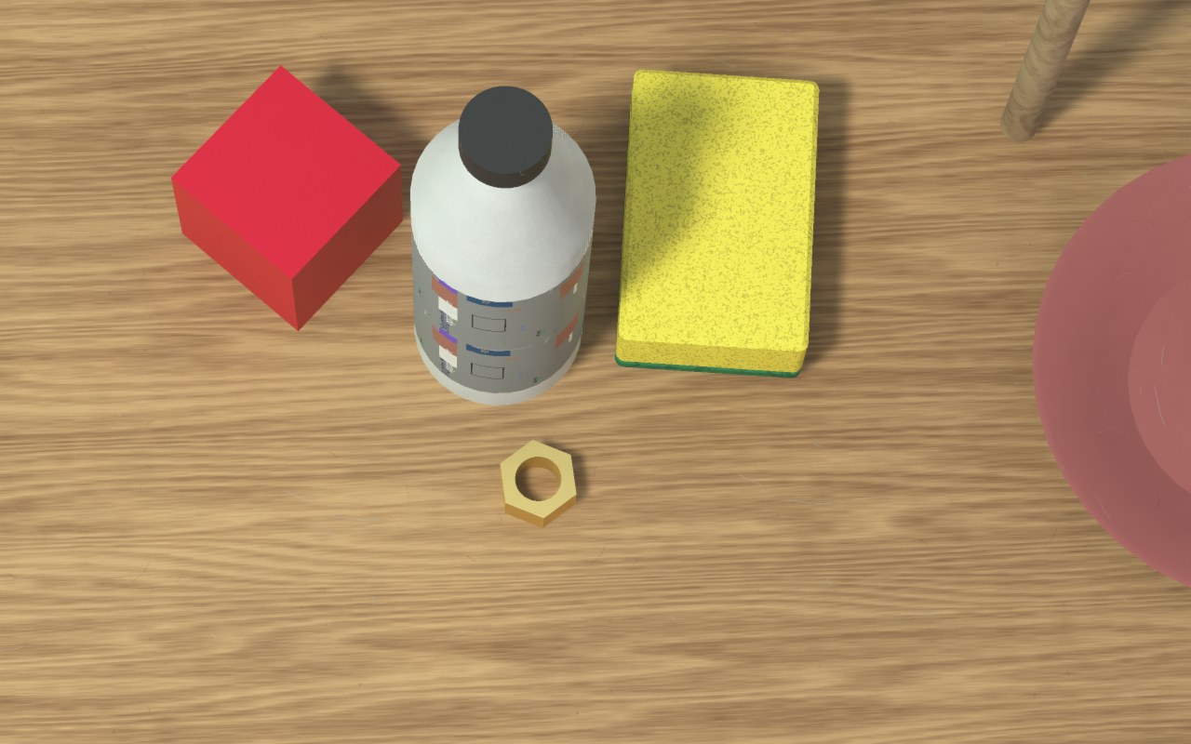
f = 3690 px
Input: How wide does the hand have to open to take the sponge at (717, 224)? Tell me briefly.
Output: The real-world width of the sponge at (717, 224) is close to 0.2 feet.
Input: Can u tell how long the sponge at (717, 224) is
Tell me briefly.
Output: Measured end to end, the sponge at (717, 224) is approximately 0.4 feet.
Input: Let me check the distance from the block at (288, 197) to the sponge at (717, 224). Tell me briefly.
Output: Taking depth into account, the block at (288, 197) and the sponge at (717, 224) are 0.5 feet apart.
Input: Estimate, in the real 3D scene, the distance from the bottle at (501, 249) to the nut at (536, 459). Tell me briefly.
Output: The bottle at (501, 249) and the nut at (536, 459) are 0.5 feet apart.
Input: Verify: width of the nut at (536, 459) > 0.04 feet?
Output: Yep.
